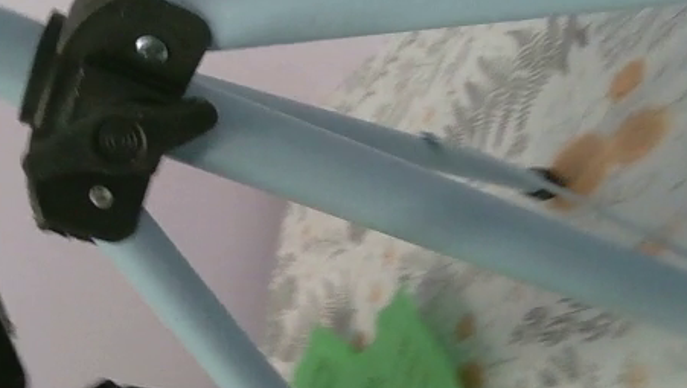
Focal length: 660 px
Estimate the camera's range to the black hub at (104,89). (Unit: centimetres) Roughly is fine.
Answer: 12 centimetres
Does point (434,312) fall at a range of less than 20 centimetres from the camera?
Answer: no
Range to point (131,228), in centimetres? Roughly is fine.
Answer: 13 centimetres
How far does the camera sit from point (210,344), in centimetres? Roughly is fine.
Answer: 14 centimetres
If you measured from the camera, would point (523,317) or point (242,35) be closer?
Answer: point (242,35)
